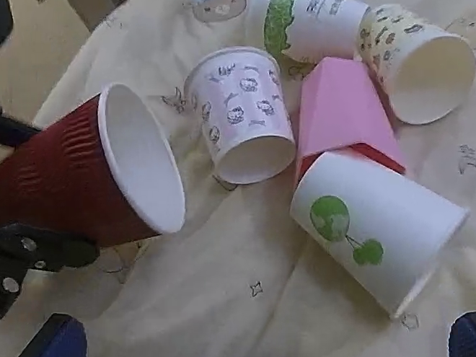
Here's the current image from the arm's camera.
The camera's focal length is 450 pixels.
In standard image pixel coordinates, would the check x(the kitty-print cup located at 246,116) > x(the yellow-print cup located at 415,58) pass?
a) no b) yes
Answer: a
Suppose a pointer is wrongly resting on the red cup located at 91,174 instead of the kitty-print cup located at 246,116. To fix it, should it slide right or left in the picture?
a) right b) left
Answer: a
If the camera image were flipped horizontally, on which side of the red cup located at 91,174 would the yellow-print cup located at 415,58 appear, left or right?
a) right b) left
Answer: b
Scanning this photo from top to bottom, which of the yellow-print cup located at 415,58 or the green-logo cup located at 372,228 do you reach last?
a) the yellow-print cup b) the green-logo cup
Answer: b
